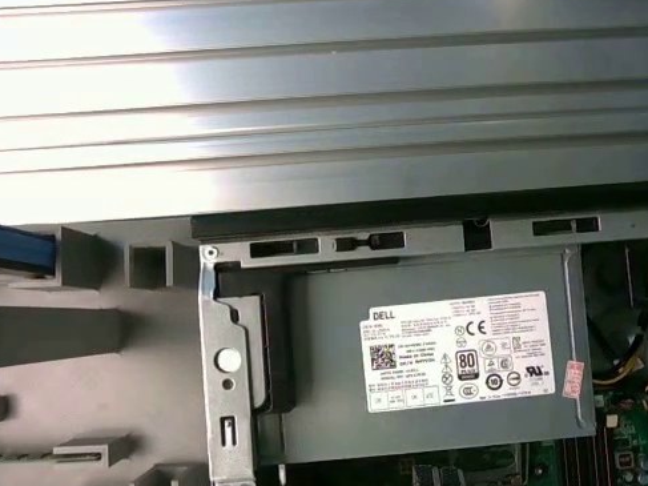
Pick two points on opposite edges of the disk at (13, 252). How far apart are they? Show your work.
True size ~ 2.3 cm
Endpoints: (10, 269), (18, 229)
Apparent size = sqrt((18 - 10)**2 + (269 - 229)**2) = 41 px
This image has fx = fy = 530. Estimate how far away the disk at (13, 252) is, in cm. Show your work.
Distance from the camera = focal length * true size / apparent size = 530 * 2.3 / 41 = 29.7 cm
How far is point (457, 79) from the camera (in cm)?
37.9
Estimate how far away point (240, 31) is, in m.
0.376
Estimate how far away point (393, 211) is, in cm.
20.6
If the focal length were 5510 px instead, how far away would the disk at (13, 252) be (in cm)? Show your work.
Distance from the camera = focal length * true size / apparent size = 5510 * 2.3 / 41 = 309.1 cm
